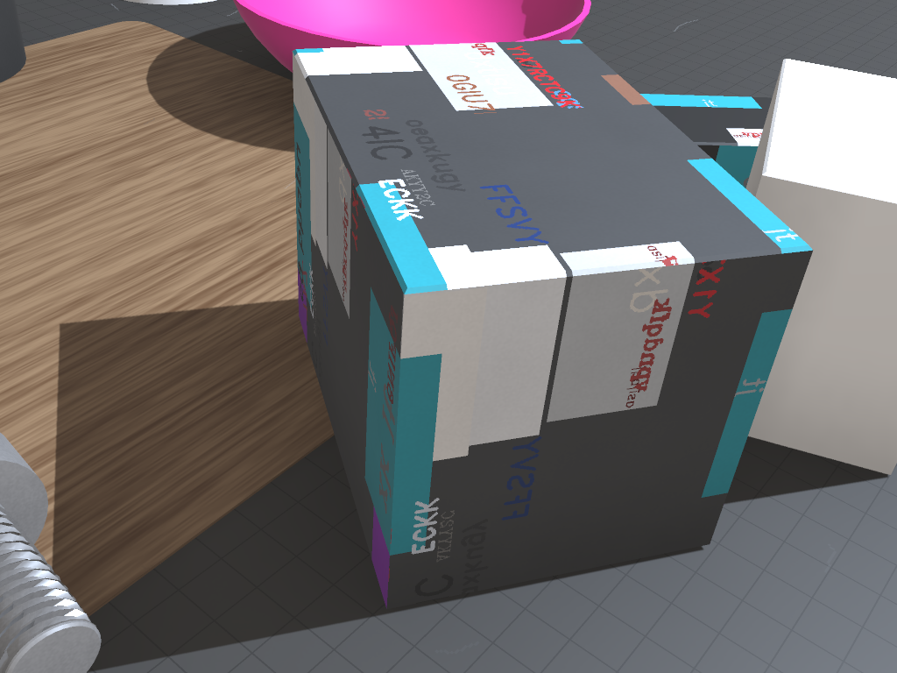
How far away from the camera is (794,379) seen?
10.49 inches

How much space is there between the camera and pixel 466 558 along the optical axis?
21.9cm

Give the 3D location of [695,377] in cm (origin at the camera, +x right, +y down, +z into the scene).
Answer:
(5.3, 0.9, 20.5)

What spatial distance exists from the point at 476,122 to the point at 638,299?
0.224ft

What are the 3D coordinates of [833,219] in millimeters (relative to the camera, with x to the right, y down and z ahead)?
(96, -29, 238)

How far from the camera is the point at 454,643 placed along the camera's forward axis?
21.8cm

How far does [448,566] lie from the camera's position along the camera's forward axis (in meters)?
0.219

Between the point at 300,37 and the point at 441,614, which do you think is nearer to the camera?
the point at 441,614

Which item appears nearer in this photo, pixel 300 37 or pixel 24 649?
pixel 24 649

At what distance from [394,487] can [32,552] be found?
0.251 ft

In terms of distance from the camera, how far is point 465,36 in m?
0.510

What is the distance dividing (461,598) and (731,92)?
0.367 m

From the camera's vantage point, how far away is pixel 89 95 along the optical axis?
1.445 ft

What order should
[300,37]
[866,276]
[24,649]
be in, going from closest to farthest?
[24,649] < [866,276] < [300,37]

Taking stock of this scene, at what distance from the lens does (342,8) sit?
50.8 cm

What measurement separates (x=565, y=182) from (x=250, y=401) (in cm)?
12.1

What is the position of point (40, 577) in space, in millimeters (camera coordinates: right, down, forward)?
(-83, 49, 193)

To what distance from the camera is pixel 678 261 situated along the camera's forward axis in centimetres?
18.4

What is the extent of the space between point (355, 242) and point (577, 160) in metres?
0.054

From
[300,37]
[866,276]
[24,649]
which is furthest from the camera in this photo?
[300,37]

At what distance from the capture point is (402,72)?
25.1 cm

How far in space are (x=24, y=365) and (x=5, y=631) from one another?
0.396 ft

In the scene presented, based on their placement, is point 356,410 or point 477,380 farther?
point 356,410
